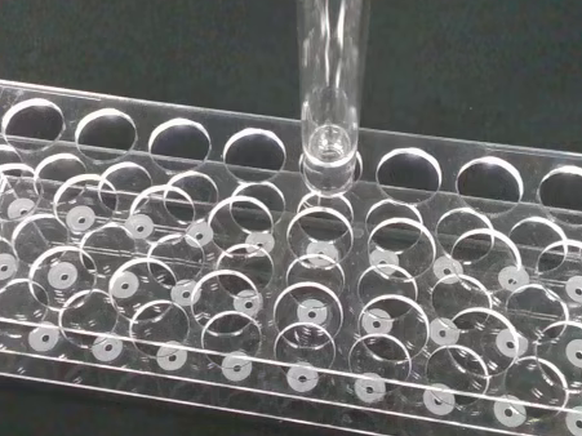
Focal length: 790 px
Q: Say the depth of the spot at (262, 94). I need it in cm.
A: 33.9 cm.
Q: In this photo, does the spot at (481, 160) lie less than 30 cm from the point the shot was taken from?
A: Yep.
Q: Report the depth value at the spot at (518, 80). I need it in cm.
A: 34.5 cm.
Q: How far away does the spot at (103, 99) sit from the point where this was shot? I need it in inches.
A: 9.9 in.
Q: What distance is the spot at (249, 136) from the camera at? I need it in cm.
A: 25.2 cm.
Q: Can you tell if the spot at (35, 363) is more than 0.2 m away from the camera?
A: Yep.
